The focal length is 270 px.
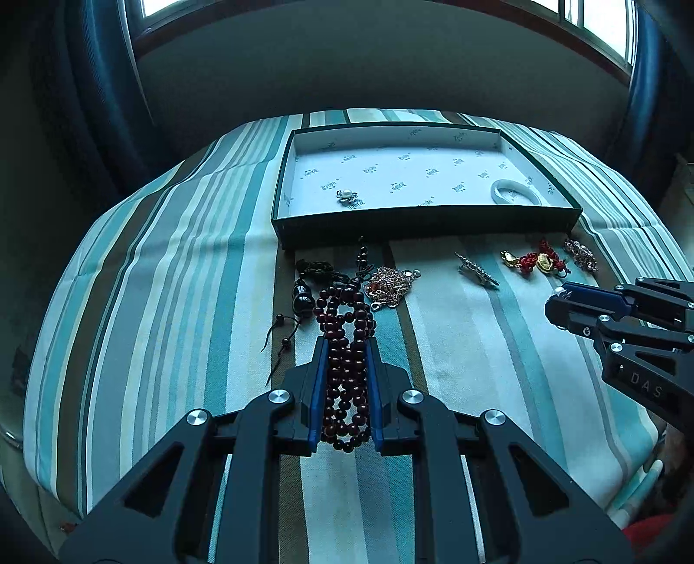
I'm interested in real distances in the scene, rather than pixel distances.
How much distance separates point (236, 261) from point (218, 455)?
0.191 m

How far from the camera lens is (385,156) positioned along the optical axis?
0.328m

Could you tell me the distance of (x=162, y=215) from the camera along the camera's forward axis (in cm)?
29.1

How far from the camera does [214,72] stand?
1.780 ft

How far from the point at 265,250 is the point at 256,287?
4.1 cm

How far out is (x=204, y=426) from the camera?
0.060m

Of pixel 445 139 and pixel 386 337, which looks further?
pixel 445 139

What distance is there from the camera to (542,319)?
6.79 inches

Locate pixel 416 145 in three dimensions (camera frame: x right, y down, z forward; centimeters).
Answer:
(10.3, -19.9, 34.9)

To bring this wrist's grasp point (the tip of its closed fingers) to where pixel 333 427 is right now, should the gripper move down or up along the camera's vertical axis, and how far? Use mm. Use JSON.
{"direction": "down", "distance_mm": 29}

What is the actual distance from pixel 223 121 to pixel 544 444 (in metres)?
1.001

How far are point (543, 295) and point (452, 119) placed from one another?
481 mm

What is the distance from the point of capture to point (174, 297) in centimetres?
20.5

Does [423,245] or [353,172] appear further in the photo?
[353,172]

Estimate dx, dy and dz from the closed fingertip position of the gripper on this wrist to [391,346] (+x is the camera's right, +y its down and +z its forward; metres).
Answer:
(0.030, 0.009, 0.041)

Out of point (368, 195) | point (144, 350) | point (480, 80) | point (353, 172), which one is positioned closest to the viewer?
point (144, 350)

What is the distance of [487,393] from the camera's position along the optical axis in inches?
5.72

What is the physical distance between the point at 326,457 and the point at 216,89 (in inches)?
36.22

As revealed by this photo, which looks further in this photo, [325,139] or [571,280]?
[325,139]

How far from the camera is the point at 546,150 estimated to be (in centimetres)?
41.3

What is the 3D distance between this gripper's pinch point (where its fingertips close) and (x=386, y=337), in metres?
0.053

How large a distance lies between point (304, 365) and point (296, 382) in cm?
1.0

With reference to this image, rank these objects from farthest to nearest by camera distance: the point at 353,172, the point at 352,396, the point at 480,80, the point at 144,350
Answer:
the point at 480,80 → the point at 353,172 → the point at 144,350 → the point at 352,396

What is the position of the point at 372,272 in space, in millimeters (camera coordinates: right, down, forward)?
(20, -7, 211)

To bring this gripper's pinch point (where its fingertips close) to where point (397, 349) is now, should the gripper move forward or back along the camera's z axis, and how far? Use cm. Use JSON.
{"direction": "forward", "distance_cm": 4.0}

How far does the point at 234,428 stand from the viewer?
67mm

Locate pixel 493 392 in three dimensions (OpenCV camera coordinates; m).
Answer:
(0.097, 0.074, 0.145)
